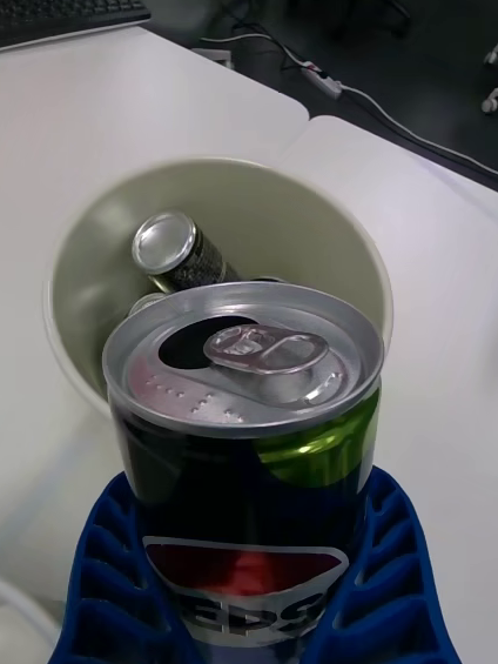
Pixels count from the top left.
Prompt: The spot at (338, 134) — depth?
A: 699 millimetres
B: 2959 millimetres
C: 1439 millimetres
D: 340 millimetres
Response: A

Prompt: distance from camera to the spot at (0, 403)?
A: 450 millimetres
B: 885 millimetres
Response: A

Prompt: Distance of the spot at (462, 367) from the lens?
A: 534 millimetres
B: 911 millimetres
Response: A

